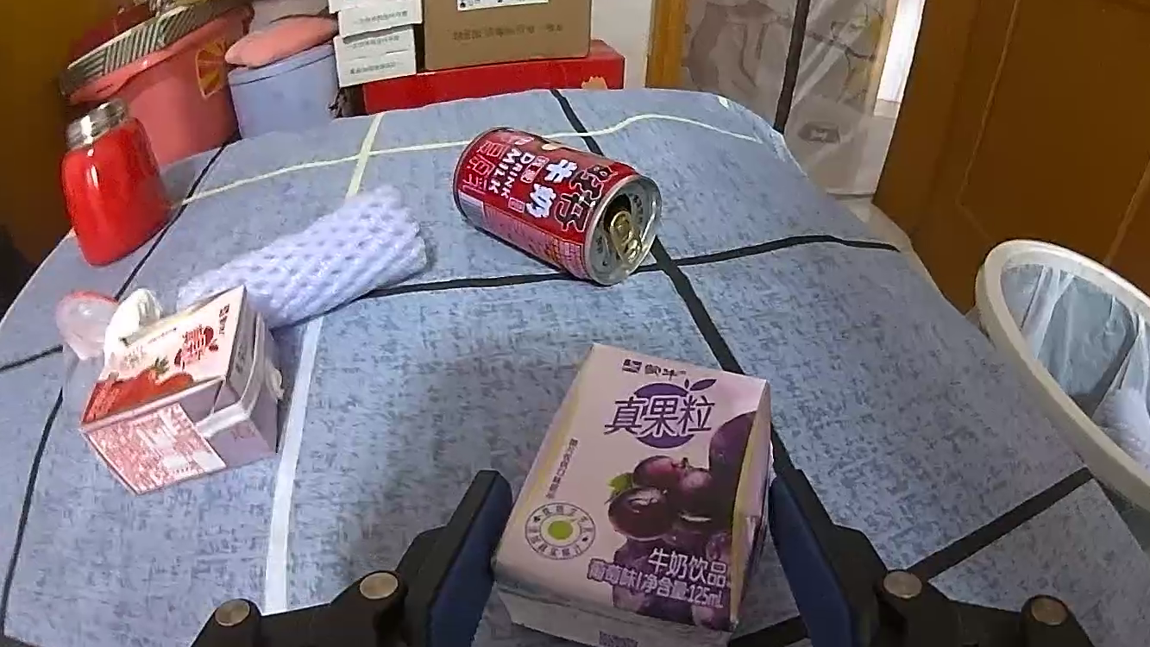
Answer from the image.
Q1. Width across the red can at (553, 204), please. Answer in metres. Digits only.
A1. 0.049

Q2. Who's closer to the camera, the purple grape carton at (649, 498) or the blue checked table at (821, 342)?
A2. purple grape carton

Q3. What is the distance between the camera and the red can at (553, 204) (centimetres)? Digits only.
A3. 20.1

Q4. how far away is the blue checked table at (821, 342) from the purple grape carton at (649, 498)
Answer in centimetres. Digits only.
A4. 12.1

